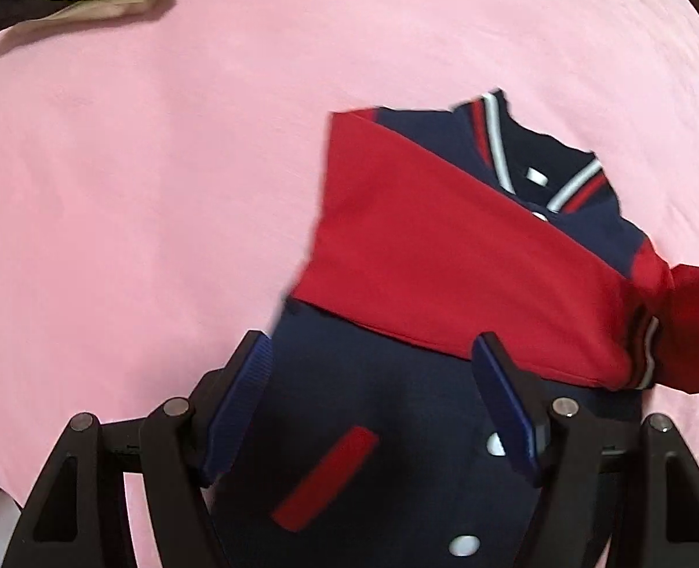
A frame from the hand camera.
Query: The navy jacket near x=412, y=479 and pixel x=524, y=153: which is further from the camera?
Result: pixel x=524, y=153
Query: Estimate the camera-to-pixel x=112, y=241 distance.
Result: 21 centimetres
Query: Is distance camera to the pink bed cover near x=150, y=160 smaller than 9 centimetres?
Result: nope
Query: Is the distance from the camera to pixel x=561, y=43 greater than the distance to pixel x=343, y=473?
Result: yep
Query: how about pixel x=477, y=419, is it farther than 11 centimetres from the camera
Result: yep
